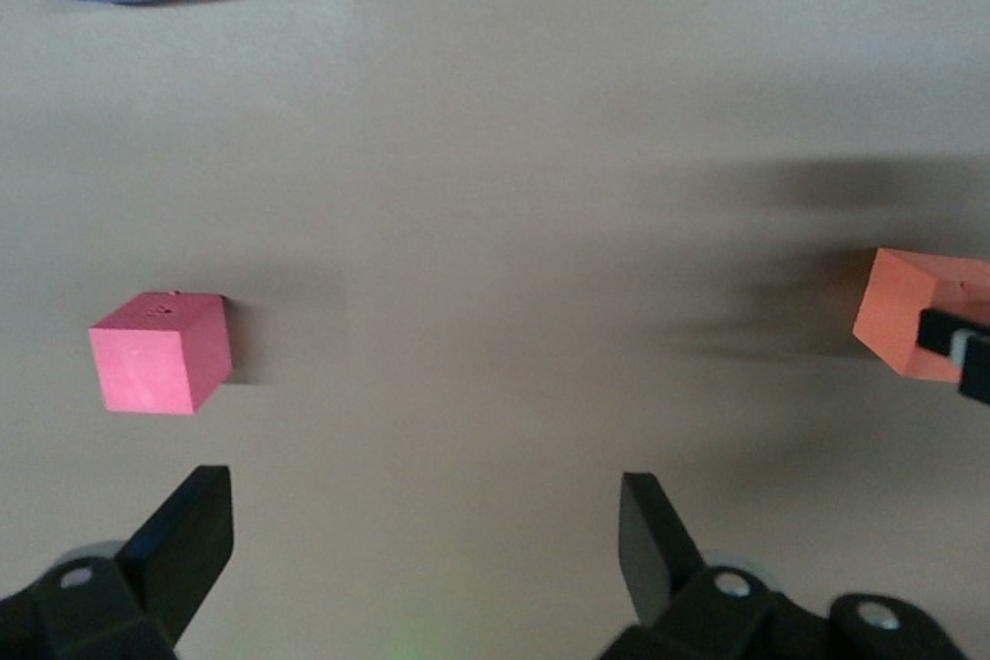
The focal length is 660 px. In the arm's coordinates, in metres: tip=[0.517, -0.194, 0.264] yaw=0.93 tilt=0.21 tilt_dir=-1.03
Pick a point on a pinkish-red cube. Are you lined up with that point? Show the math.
Pinkish-red cube: pixel (162, 354)
Spot straight below the gripper: (486, 235)
Error right in the picture ≈ -0.199 m
Error up in the picture ≈ -0.061 m
Picture right, in the arm's axes = (cos(yaw), sin(yaw)) = (cos(0.93), sin(0.93)) = (0.598, 0.802)
Picture up, in the arm's axes = (-sin(yaw), cos(yaw)) = (-0.802, 0.598)
Move = error right × picture right + error up × picture up = -0.199 × (0.598, 0.802) + (-0.061) × (-0.802, 0.598) = (-0.070, -0.196) m
Goal = tip + move = (0.517, -0.194) + (-0.070, -0.196) = (0.447, -0.390) m
Length of the move = √((-0.070)² + (-0.196)²) = 0.208 m
Lined up (within 0.02 m)? 0.208 ≥ 0.02, so no
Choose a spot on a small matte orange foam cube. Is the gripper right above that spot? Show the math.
Small matte orange foam cube: pixel (910, 281)
Spot straight below the gripper: (486, 235)
Error right in the picture ≈ 0.245 m
Error up in the picture ≈ -0.018 m
Picture right, in the arm's axes = (cos(yaw), sin(yaw)) = (cos(0.93), sin(0.93)) = (0.598, 0.802)
Picture up, in the arm's axes = (-sin(yaw), cos(yaw)) = (-0.802, 0.598)
Move = error right × picture right + error up × picture up = 0.245 × (0.598, 0.802) + (-0.018) × (-0.802, 0.598) = (0.161, 0.186) m
Goal = tip + move = (0.517, -0.194) + (0.161, 0.186) = (0.678, -0.008) m
Length of the move = √(0.161² + 0.186²) = 0.246 m
Lined up (within 0.02 m)? 0.246 ≥ 0.02, so no
